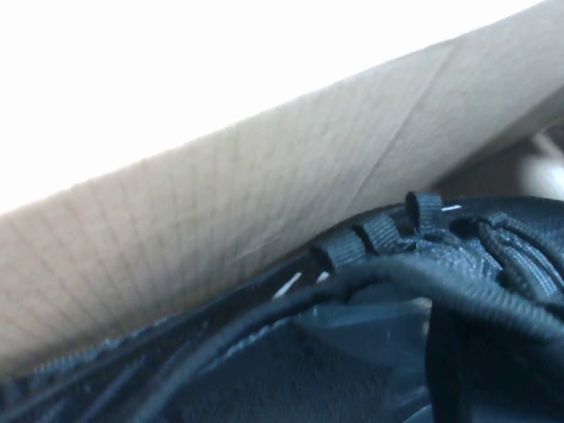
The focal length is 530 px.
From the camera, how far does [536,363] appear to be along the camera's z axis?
0.086m

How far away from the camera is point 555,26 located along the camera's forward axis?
0.123 meters

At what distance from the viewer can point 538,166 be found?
234 millimetres

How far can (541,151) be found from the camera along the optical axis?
233 millimetres

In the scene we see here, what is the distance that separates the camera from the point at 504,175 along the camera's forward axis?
23.5cm

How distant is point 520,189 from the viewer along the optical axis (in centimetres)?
23.5

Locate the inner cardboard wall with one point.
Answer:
(221, 203)

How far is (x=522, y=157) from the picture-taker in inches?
9.21

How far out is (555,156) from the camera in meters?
0.232
